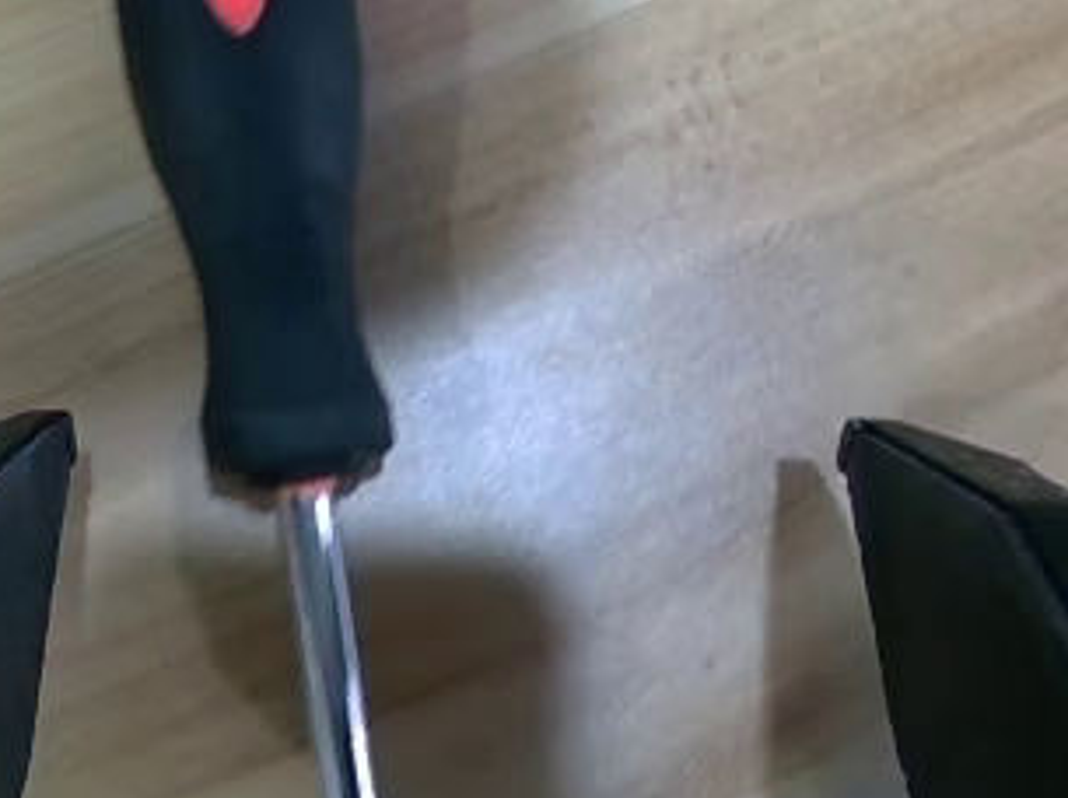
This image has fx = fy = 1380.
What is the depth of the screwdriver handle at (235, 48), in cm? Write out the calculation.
Physical span ≈ 2.1 cm
Opposite edges: (128, 63), (353, 32)
Span in the image = √((353 − 128)² + (63 − 32)²) = 227 px
Distance from the camera = focal length × physical span ÷ span in the image = 1380 × 2.1 ÷ 227 = 12.8 cm
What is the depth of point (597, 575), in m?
0.14
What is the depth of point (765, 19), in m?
0.14
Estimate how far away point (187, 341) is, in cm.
14.0
